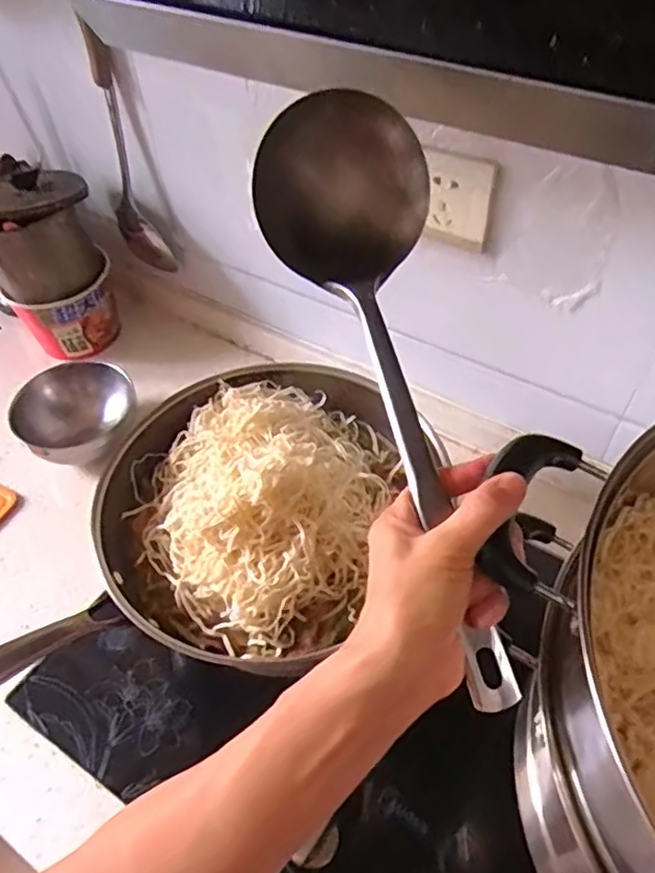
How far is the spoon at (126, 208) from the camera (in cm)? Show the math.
Opposite edges: (78, 16), (160, 270)
Actual span parallel to the image plane ≈ 32.9 cm
Span in the image = √((160 - 78)² + (270 - 16)²) = 267 px
Focal length ≈ 640 px
Depth = focal length · actual span / span in the image = 640 · 32.9 / 267 = 78.9 cm
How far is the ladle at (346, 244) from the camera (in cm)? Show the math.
Opposite edges: (374, 96), (480, 712)
Actual span parallel to the image plane ≈ 35.1 cm
Span in the image = √((480 - 374)² + (712 - 96)²) = 625 px
Depth = focal length · actual span / span in the image = 640 · 35.1 / 625 = 35.9 cm
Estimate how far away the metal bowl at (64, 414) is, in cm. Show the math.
Opposite edges: (9, 406), (135, 406)
Actual span parallel to the image plane ≈ 15.3 cm
Span in the image = 135 - 9 = 126 px
Depth = focal length · actual span / span in the image = 640 · 15.3 / 126 = 77.7 cm
